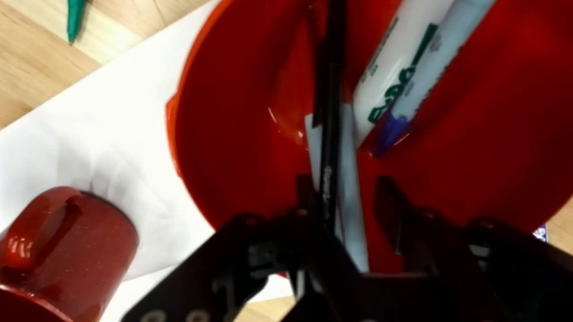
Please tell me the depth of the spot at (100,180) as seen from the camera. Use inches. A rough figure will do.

9in

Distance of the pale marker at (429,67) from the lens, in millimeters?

117mm

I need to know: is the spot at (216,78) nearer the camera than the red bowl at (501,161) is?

Yes

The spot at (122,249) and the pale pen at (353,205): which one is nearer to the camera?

The pale pen at (353,205)

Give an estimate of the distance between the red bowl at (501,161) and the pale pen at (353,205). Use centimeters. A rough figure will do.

7cm

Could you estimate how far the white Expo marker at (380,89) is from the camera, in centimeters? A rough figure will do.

13cm

